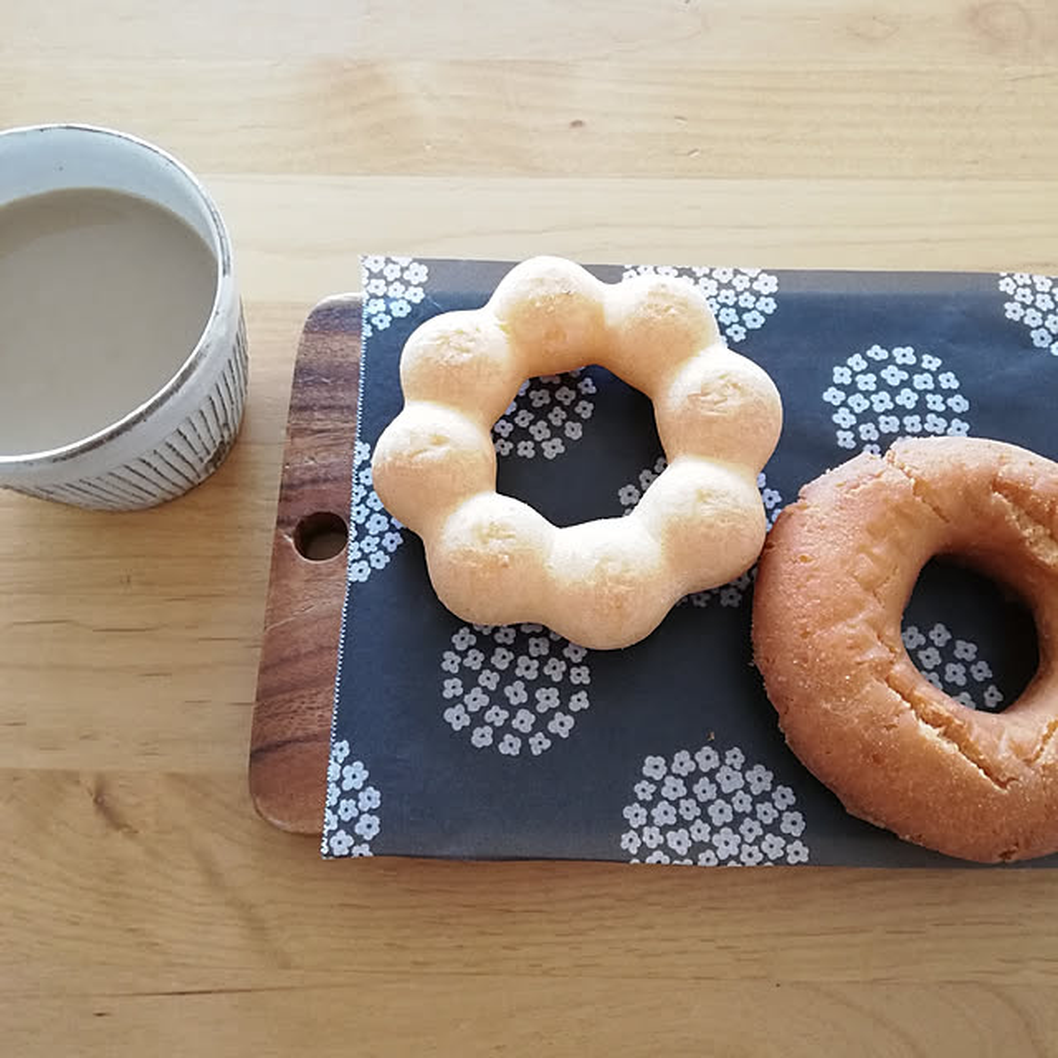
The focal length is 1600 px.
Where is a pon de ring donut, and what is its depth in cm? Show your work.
Position in the image: (597, 552)
Opposite edges: (372, 463), (772, 447)
Size in the image = sqrt((772 - 372)^2 + (463 - 447)^2) = 400 px
Real size ≈ 8.2 cm
Depth = focal length * real size / size in the image = 1600 * 8.2 / 400 = 32.8 cm
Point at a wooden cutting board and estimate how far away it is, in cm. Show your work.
Position in the image: (309, 572)
Opposite edges: (285, 825), (334, 300)
Size in the image = sqrt((334 - 285)^2 + (825 - 300)^2) = 527 px
Real size ≈ 11.5 cm
Depth = focal length * real size / size in the image = 1600 * 11.5 / 527 = 34.9 cm
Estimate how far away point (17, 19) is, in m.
0.41
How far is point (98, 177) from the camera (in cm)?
33.7
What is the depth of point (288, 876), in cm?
33.5
